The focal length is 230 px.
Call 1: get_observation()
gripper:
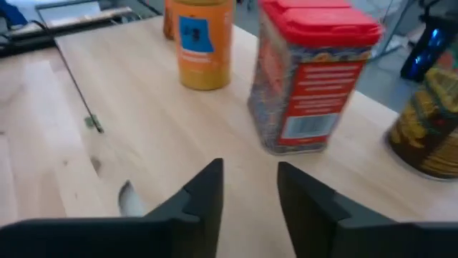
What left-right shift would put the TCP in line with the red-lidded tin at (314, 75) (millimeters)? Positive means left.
-29
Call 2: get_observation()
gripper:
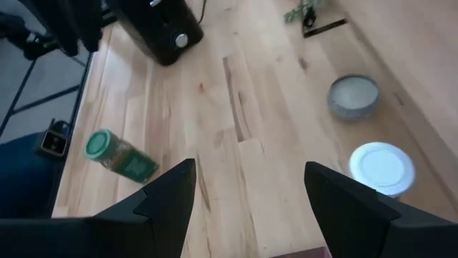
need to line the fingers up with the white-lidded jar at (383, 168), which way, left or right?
right
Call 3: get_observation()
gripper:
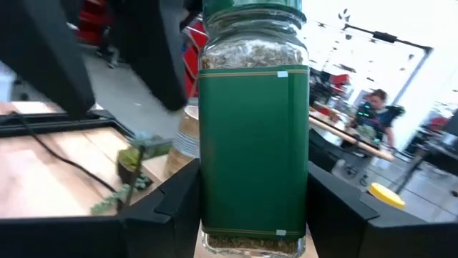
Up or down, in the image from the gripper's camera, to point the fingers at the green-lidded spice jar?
up
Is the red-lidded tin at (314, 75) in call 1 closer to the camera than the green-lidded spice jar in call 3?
No
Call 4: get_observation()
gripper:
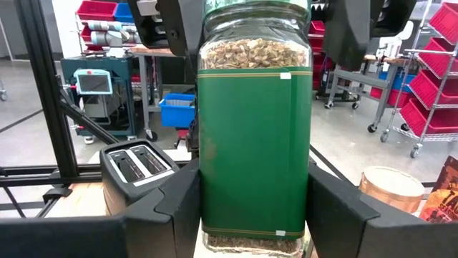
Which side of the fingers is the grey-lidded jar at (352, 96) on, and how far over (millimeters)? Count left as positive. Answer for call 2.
-148
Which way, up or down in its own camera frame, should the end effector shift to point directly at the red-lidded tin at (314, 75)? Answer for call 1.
up
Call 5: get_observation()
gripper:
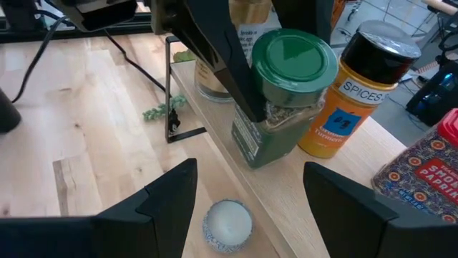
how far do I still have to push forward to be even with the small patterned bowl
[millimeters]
130
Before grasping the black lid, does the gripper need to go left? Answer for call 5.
No
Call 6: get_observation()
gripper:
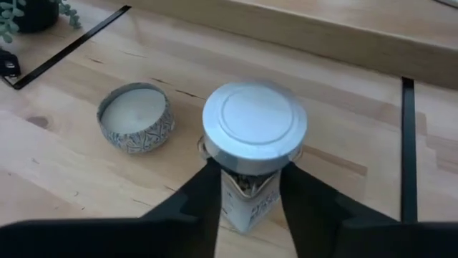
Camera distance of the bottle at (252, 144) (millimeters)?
88
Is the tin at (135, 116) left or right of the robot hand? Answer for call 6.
left
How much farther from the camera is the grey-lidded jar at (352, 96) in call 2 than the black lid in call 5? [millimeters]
150
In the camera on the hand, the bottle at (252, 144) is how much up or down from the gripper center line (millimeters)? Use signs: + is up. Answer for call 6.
20
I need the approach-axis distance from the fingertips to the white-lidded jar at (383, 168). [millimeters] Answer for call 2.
63
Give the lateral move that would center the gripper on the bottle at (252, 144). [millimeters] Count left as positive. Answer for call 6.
2
